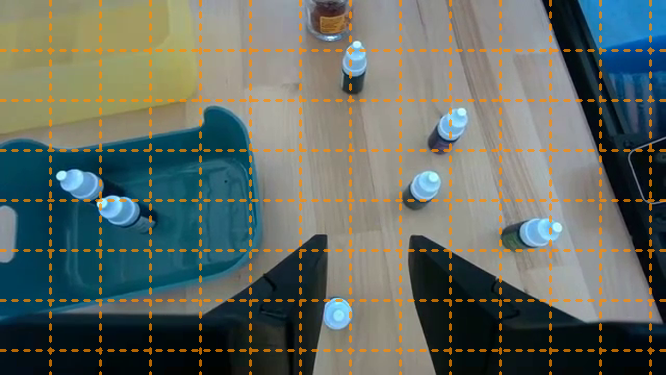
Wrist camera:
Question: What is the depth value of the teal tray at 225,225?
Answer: 9.6 inches.

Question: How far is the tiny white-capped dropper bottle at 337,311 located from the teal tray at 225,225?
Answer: 4.1 inches.

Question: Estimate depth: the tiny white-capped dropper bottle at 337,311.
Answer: 7.6 inches.

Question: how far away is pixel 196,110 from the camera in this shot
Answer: 10.7 inches.

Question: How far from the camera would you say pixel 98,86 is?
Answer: 9.0 inches.

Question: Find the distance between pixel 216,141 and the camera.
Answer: 9.2 inches.

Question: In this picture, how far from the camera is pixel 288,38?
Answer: 11.5 inches.

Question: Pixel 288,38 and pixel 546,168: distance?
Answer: 9.5 inches.

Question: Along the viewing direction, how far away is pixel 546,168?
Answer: 10.5 inches.

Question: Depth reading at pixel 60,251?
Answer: 8.9 inches.

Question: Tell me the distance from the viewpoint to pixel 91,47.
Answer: 11.2 inches.

